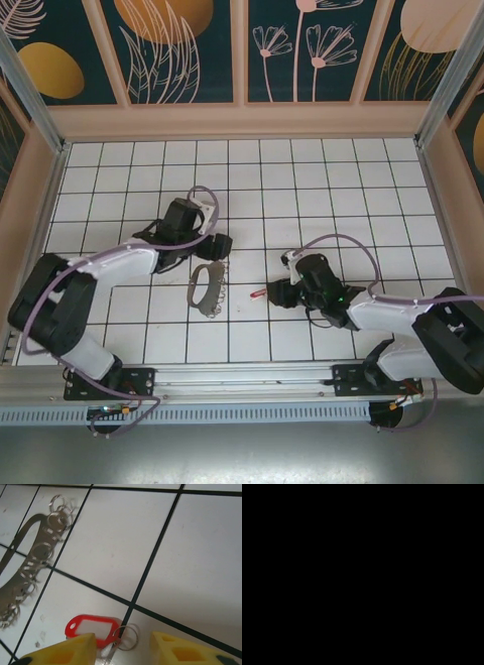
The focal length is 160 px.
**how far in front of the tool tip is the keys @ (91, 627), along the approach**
1.3 inches

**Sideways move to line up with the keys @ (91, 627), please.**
left by 1.0 inches

